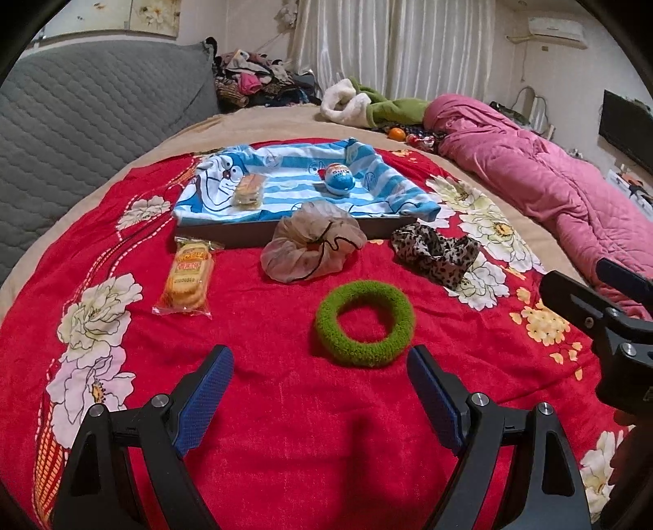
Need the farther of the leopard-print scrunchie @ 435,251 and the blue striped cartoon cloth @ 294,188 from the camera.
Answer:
The blue striped cartoon cloth
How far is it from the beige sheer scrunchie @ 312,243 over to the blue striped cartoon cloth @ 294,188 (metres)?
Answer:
0.199 metres
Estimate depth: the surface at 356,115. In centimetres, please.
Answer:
88.9 centimetres
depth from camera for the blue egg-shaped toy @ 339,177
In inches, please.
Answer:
14.2 inches
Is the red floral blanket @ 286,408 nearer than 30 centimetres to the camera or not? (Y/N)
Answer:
Y
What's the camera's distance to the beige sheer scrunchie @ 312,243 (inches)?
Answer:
9.6 inches
